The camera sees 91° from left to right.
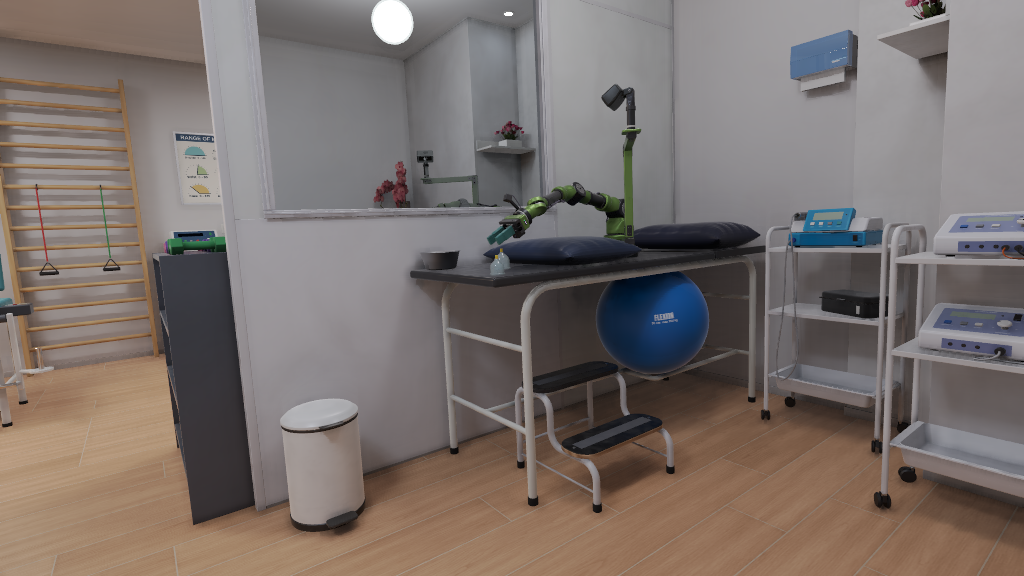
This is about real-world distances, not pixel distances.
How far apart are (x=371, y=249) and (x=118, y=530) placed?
4.202 ft

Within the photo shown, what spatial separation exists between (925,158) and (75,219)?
5.588m

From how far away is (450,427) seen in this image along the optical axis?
85.34 inches

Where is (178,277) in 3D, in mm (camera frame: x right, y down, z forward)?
(-1092, -34, 1651)

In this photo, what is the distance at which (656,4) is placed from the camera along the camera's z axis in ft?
9.456

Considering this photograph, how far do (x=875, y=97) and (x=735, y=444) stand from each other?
161.1 cm

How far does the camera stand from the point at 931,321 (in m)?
1.552

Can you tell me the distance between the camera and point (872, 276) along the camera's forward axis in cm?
225.6

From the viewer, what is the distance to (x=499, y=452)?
2177 millimetres

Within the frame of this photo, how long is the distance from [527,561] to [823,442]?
144.2 cm

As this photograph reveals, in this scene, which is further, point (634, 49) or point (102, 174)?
point (102, 174)

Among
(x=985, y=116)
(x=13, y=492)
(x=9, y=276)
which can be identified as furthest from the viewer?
(x=9, y=276)

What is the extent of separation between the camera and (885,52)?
2.131 m

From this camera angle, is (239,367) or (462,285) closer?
(239,367)

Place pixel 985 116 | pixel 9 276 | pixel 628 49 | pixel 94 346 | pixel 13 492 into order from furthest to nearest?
pixel 94 346
pixel 9 276
pixel 628 49
pixel 13 492
pixel 985 116

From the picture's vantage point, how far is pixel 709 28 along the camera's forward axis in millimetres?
2809

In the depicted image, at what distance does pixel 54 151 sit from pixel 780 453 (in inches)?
211.10

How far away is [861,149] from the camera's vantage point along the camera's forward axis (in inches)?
88.10

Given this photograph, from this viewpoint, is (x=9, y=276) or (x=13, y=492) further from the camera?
(x=9, y=276)

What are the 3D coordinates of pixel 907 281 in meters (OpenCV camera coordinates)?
(1.646, -0.027, 2.099)

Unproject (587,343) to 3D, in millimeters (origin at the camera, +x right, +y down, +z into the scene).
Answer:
(409, 300, 2729)

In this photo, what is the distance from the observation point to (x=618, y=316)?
7.224ft

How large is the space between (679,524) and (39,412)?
3632 mm
